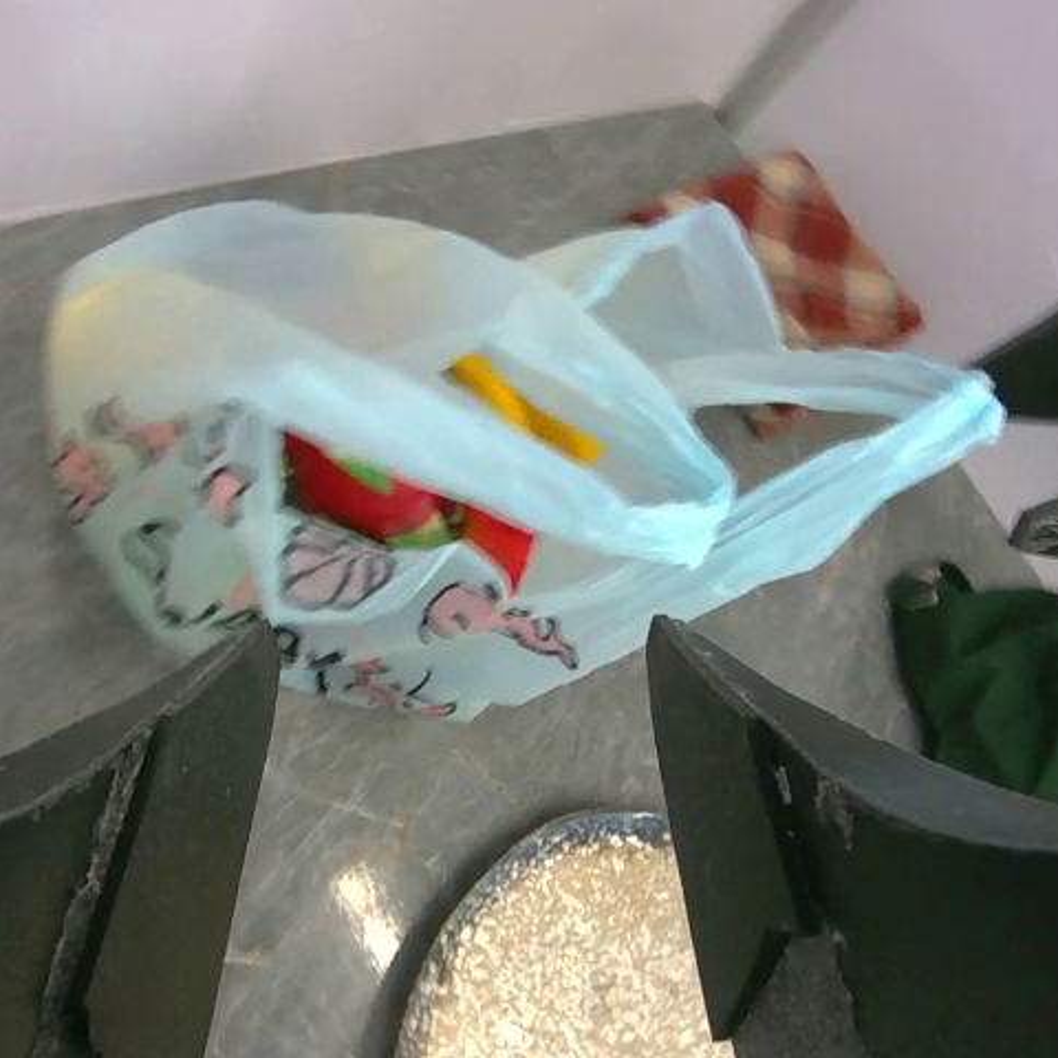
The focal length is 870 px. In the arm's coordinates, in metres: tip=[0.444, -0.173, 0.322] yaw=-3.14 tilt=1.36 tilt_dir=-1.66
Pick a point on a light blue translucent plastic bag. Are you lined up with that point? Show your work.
Light blue translucent plastic bag: pixel (596, 336)
Where the gripper would land if lowered straight down: (227, 842)
Gap right in the image: about 0.076 m
Gap up in the image: about 0.142 m
Image right, in the arm's axes = (cos(yaw), sin(yaw)) = (cos(-3.14), sin(-3.14)) = (-1.000, -0.002)
Image up, in the arm's axes = (-sin(yaw), cos(yaw)) = (0.002, -1.000)
Move = gap right * image right + gap up * image up = 0.076 * (-1.000, -0.002) + 0.142 * (0.002, -1.000) = (-0.076, -0.142) m
Goal = tip + move = (0.444, -0.173) + (-0.076, -0.142) = (0.368, -0.315) m
Distance to move = sqrt((-0.076)^2 + (-0.142)^2) = 0.161 m
Lined up (within 0.02 m)? 0.161 >= 0.02, so no
